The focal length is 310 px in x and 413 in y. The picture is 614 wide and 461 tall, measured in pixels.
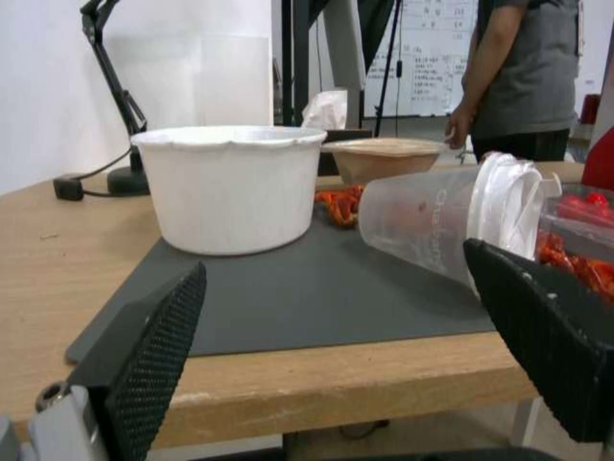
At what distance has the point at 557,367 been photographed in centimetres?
7.7

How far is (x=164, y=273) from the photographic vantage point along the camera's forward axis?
29.7 cm

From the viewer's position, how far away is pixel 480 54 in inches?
38.21

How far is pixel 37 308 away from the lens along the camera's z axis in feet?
0.827

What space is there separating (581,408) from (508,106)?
110.1 cm

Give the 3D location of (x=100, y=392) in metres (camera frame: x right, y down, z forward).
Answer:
(-0.045, 0.026, 0.068)

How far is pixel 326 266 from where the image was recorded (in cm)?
31.1

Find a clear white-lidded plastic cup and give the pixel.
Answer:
(441, 218)

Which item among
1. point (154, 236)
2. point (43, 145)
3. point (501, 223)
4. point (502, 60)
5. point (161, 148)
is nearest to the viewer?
point (501, 223)

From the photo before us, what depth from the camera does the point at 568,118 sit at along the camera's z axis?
0.939m

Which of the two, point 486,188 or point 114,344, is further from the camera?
point 486,188

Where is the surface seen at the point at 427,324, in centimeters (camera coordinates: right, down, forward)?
(9.1, 5.0, 23.0)

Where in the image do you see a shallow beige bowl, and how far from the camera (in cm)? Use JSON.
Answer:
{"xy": [384, 159], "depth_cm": 47.5}

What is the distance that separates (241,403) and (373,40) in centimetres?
134.2

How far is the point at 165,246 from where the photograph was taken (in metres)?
0.355

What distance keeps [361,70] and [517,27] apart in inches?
20.77

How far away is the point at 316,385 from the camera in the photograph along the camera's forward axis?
0.181 metres

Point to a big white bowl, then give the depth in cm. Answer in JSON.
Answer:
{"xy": [230, 186], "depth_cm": 29.8}

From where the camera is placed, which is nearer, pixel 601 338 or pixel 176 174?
pixel 601 338

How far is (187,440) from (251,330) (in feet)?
0.219
